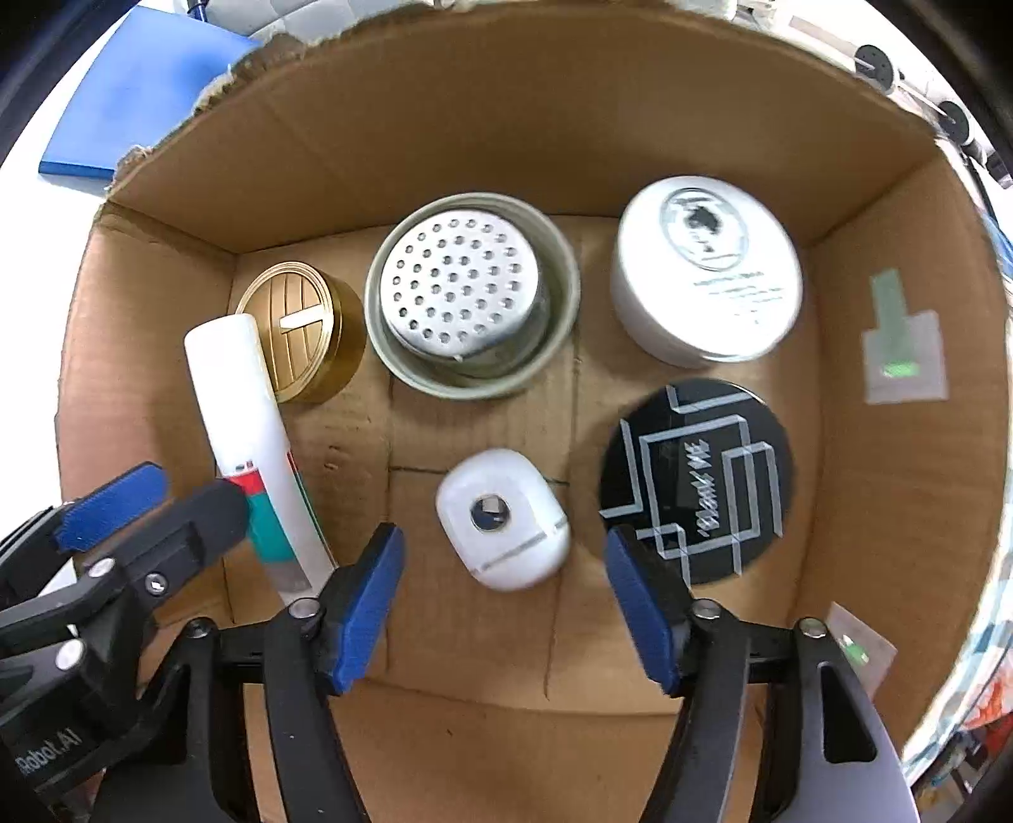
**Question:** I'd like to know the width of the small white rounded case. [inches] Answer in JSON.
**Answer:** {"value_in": 1.7}

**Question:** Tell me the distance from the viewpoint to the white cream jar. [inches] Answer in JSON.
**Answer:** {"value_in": 3.9}

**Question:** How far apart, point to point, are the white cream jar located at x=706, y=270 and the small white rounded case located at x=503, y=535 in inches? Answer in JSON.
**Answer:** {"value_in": 4.4}

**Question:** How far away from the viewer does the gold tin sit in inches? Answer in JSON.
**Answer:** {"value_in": 5.5}

